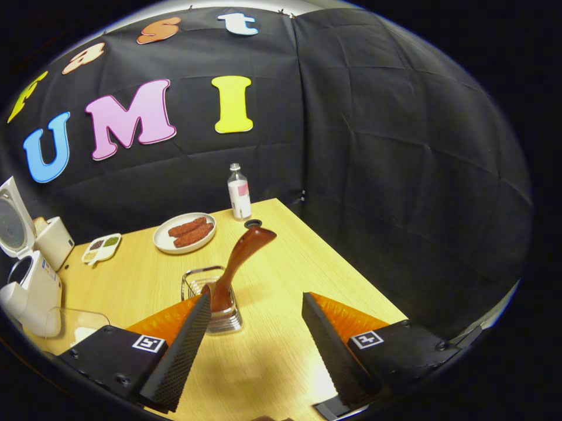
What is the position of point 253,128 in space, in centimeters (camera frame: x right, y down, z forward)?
(-10.7, -39.7, 72.5)

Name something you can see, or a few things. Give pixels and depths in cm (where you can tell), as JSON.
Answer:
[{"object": "small divided dish", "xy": [100, 247], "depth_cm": 39.5}, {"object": "wire chopstick holder", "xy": [226, 321]}, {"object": "dark wooden spoon", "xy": [237, 257], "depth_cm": 20.2}, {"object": "bottle", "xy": [239, 199], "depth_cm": 55.6}]

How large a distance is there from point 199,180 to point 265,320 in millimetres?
631

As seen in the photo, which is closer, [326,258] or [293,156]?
[326,258]

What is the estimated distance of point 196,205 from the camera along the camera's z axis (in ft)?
2.389

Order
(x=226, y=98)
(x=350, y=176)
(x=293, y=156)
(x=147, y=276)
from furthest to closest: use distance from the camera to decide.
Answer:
1. (x=293, y=156)
2. (x=350, y=176)
3. (x=226, y=98)
4. (x=147, y=276)

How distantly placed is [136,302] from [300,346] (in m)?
0.341

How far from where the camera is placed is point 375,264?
0.779 meters

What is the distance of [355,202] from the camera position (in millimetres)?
788

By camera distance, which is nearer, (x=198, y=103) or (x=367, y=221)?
(x=198, y=103)

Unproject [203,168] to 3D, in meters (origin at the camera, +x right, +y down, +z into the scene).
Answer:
(-0.305, -0.193, 0.684)

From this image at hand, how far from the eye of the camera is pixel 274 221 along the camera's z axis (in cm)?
58.0

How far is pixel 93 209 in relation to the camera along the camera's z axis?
0.472 metres

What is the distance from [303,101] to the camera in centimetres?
78.4

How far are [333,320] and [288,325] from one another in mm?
215

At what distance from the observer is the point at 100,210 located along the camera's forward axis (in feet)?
1.618

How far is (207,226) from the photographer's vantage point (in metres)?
0.527

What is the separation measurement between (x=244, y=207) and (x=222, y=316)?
1.349ft
